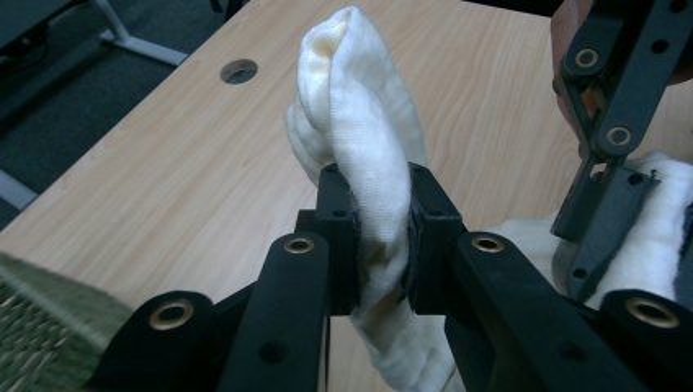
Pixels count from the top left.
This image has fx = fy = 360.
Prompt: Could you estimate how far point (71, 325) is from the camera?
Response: 17.9 centimetres.

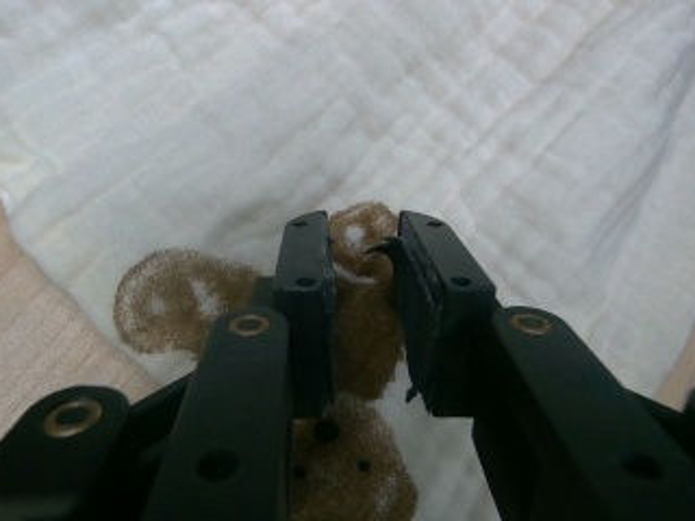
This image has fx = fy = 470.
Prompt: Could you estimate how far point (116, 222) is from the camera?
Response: 11.1 centimetres.

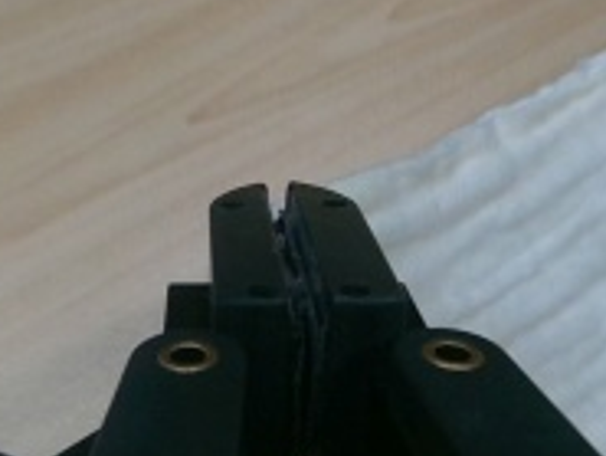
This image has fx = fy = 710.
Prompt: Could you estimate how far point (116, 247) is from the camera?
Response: 19.3 centimetres.

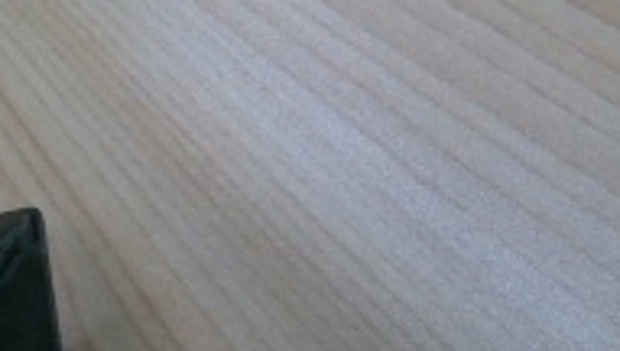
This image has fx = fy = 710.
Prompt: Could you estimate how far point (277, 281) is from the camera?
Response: 10.0 centimetres.

